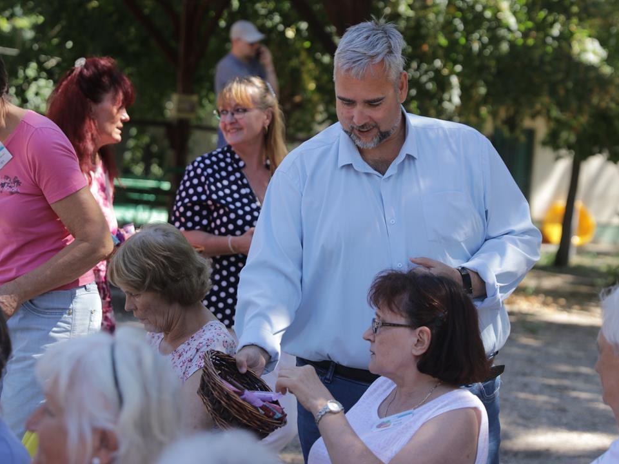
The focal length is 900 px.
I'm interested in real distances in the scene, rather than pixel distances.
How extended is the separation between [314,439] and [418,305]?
741 mm

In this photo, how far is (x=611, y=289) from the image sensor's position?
2615 millimetres

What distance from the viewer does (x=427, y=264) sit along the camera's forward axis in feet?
9.05

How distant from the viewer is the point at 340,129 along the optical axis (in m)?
3.17

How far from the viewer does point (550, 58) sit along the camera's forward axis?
1041cm

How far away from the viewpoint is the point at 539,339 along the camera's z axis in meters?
9.84

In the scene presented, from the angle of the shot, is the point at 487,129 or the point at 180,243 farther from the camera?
the point at 487,129

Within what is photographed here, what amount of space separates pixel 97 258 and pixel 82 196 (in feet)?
0.76

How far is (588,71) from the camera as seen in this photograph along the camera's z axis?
10.4 meters

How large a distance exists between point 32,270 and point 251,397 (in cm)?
111

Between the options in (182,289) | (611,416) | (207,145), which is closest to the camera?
(182,289)

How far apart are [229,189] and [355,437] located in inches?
70.6

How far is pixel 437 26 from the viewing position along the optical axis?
34.2ft

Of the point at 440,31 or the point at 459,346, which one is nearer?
the point at 459,346

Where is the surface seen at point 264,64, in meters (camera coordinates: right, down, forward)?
(-0.37, -1.39, 7.48)

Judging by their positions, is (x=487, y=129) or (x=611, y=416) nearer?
(x=611, y=416)

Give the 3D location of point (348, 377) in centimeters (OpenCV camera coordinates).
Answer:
(13, 49, 306)

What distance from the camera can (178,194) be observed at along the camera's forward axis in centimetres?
411

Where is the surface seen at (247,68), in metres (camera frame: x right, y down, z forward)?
(-0.50, -1.32, 7.31)

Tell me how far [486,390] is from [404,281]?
1.96ft

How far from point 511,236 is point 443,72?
304 inches

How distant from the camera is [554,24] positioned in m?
10.7

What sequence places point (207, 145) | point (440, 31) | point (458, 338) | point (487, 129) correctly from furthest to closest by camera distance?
1. point (487, 129)
2. point (207, 145)
3. point (440, 31)
4. point (458, 338)
